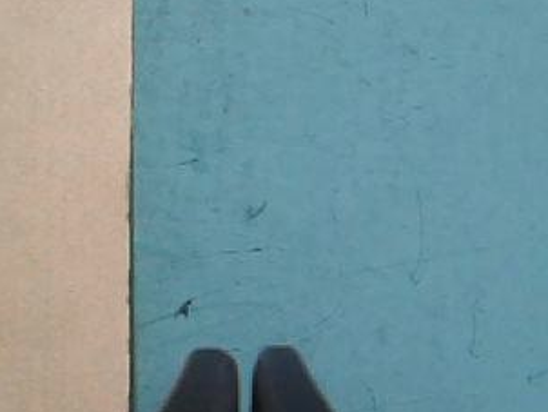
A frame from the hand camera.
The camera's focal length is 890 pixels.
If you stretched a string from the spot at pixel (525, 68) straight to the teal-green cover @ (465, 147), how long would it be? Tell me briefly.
Around 3.2 centimetres.
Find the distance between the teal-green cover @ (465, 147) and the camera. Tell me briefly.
25.7 centimetres, roughly.
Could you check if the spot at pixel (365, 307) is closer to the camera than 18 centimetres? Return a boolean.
False
